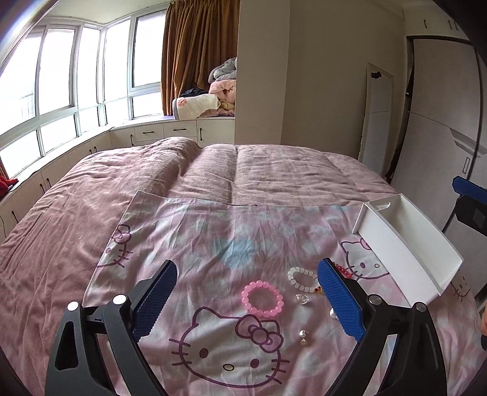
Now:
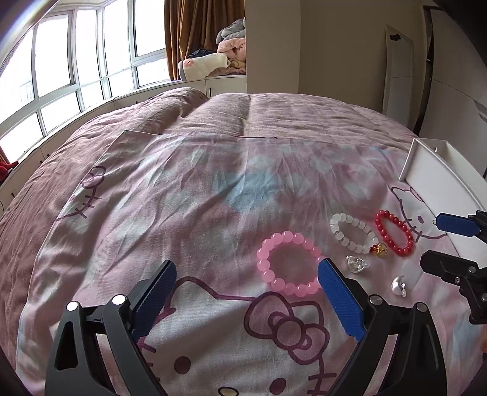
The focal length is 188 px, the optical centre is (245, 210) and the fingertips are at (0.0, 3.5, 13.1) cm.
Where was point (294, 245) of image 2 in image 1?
[263, 288]
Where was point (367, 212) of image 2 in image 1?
[316, 264]
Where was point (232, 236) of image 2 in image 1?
[227, 283]
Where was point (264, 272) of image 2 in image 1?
[245, 304]
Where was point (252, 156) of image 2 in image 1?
[238, 224]
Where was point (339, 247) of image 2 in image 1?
[293, 289]
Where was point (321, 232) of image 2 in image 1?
[281, 280]
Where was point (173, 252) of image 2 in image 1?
[193, 294]
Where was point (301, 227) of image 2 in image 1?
[268, 277]
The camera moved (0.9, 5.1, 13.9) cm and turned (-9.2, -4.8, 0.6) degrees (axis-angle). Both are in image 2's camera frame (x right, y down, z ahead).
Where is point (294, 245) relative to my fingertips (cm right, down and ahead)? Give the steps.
Same point in image 1: (263, 288)
Lens distortion: small
Corrected for the turn = (263, 288) rotated by (9.2, 4.8, -0.6) degrees = (278, 255)
Disparity in x = 278 − 294 = -16 px
Pixels from centre = 278 − 245 = 33 px
Depth = (focal length × move right − pixels from centre × move ahead) / disparity = (188 × 0.9 − 33 × 13.9) / (-16) = (169.2 − 458.7) / (-16) = -289.5 / (-16) = 18.1 cm
Right of the camera ≈ 4.9 cm
Down from the camera ≈ 3.5 cm
Offset = (right, down, depth) − fingertips = (4.9, 3.5, 18.1) − (0.0, 3.5, 13.1) = (4.9, 0.0, 5.0) cm
Between the fingers? no
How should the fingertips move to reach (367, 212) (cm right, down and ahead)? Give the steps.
Same point in image 1: (316, 264)
Lens distortion: too large to triangulate
Estimated depth ≈ 22.6 cm
Right of the camera ≈ 17.3 cm
Down from the camera ≈ 0.3 cm
Offset = (right, down, depth) − fingertips = (17.3, 0.3, 22.6) − (0.0, 3.5, 13.1) = (17.3, -3.2, 9.5) cm
Between the fingers? no
